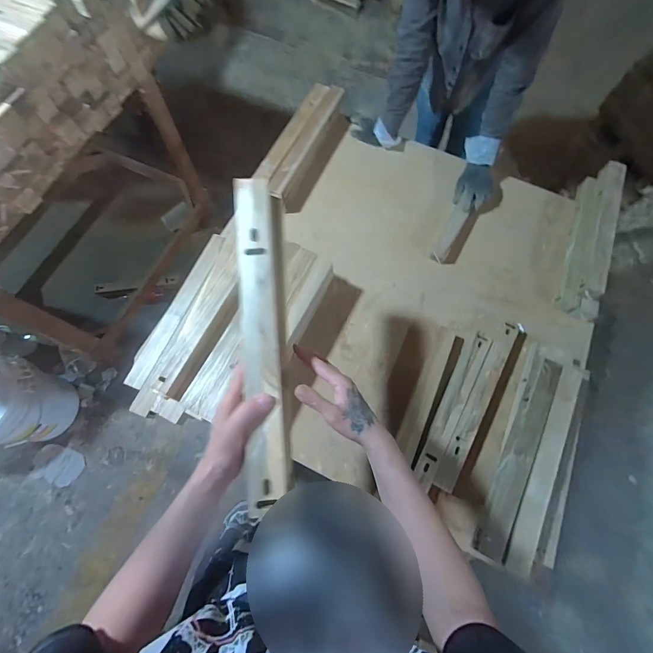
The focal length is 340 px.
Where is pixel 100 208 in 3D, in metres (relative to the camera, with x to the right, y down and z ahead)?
(-1.144, -0.601, 1.731)

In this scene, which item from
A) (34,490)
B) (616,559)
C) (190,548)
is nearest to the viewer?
(190,548)

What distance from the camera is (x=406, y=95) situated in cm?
100.0

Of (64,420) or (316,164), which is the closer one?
(316,164)

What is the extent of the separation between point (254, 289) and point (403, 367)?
0.539m

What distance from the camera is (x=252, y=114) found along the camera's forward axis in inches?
90.94

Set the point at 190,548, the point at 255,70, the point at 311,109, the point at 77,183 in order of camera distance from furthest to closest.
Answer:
the point at 255,70, the point at 77,183, the point at 311,109, the point at 190,548

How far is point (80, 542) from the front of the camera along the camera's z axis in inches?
53.63

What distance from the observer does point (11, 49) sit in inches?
24.80

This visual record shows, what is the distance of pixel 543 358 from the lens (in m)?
0.814

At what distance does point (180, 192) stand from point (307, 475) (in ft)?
5.113

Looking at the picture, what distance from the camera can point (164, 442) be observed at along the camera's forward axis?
1.451 metres

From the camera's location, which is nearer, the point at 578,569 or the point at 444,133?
the point at 578,569

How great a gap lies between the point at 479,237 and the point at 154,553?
3.519ft

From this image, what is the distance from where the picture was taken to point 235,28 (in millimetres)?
2154

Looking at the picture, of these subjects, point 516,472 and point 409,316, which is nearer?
point 516,472

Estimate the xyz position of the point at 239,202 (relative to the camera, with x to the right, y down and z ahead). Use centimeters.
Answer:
(-12.5, -17.8, 48.9)

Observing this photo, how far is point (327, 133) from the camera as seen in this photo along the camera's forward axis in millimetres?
1112

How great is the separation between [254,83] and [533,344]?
7.680ft

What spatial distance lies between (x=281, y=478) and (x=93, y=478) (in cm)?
140.6

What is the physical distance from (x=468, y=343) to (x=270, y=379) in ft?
2.062

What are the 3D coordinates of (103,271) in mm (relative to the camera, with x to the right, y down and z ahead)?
(-1145, -283, 1751)

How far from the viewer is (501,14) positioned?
30.83 inches
